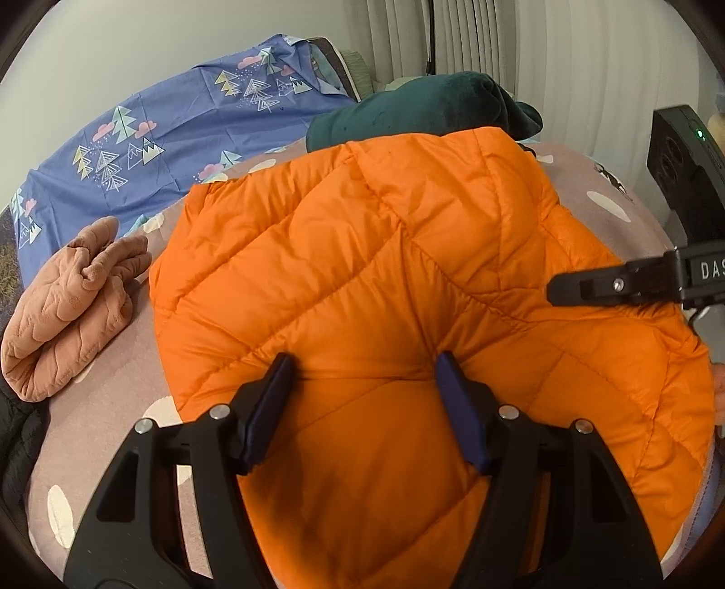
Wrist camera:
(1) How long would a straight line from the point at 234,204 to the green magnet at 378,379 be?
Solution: This photo doesn't show any green magnet.
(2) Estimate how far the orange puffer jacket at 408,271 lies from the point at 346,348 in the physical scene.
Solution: Approximately 1.6 in.
